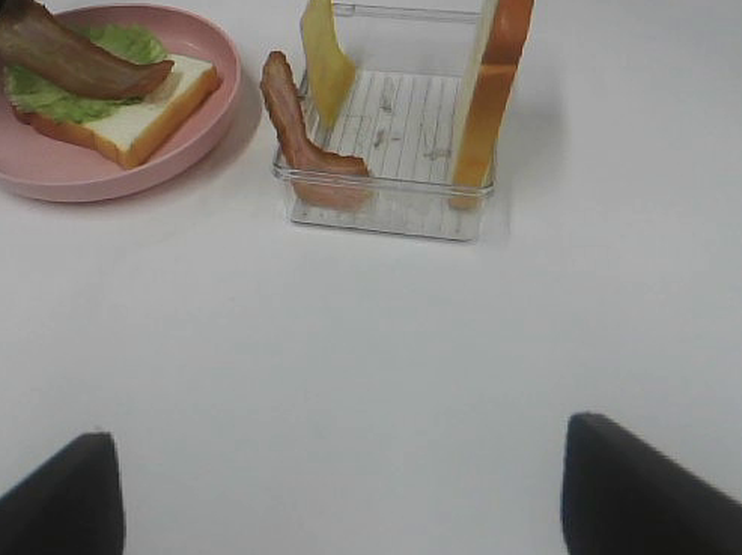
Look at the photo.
the bread at (483, 92) from gripper fingertips = 0.339 m
